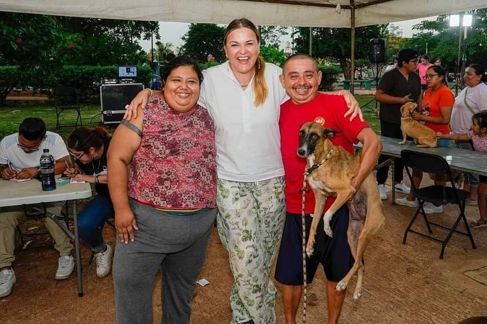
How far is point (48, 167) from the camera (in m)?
3.400
